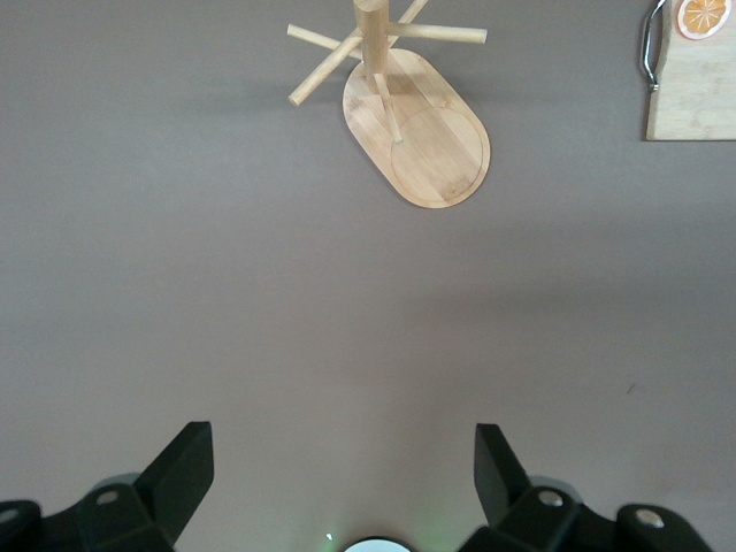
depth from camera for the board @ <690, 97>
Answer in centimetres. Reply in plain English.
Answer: The z-distance from the camera to the board @ <690, 97> is 55.2 cm.
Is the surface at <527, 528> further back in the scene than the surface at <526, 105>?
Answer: no
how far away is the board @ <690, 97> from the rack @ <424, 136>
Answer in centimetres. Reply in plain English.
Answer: From the rack @ <424, 136> to the board @ <690, 97> it is 33.3 cm.
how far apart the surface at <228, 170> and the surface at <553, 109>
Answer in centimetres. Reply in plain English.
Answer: The segment joining the surface at <228, 170> and the surface at <553, 109> has a length of 43.7 cm.
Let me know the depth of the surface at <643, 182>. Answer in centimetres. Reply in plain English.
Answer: As far as I can tell, the surface at <643, 182> is 59.0 cm from the camera.
